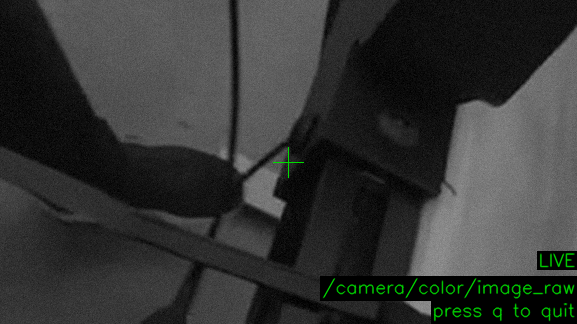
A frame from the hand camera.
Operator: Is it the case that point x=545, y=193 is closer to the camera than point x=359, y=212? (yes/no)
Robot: no
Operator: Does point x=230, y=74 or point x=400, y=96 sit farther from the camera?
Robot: point x=230, y=74
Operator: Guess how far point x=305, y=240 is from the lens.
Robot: 110 millimeters
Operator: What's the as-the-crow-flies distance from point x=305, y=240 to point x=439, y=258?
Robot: 24 millimeters
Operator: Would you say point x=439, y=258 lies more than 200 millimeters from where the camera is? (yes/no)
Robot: no
